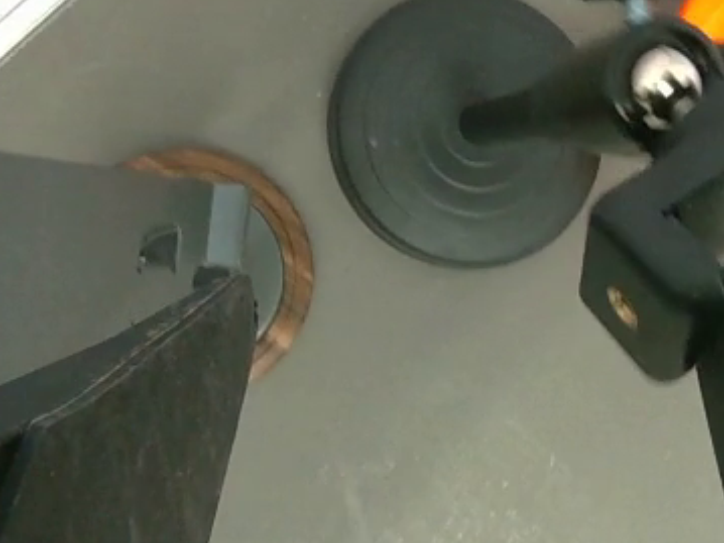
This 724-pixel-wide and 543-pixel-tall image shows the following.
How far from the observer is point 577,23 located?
322mm

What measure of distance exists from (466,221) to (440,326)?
0.045m

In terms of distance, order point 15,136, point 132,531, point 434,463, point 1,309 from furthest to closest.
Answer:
point 434,463 > point 15,136 > point 1,309 > point 132,531

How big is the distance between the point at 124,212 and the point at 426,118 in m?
0.132

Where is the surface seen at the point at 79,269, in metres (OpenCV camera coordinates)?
(-0.068, -0.001, 0.203)

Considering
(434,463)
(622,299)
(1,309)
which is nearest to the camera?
(622,299)

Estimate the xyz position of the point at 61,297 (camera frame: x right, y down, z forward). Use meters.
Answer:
(-0.071, 0.006, 0.200)

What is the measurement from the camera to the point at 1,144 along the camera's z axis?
11.75 inches

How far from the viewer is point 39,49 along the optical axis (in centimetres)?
30.0

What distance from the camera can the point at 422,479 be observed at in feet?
1.066

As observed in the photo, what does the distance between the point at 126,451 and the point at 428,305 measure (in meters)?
0.226

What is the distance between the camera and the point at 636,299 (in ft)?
0.414

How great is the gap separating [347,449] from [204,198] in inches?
5.05

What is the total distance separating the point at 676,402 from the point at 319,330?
0.521 ft

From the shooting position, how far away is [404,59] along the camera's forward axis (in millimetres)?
301

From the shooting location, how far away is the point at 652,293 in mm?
120

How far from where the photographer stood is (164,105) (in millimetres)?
305

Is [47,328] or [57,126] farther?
[57,126]

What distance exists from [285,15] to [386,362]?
0.143 metres

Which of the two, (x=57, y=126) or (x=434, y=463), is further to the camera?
(x=434, y=463)

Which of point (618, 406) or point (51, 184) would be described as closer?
point (51, 184)

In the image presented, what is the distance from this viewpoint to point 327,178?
314 millimetres

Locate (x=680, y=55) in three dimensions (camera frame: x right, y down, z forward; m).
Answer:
(0.066, -0.044, 0.153)
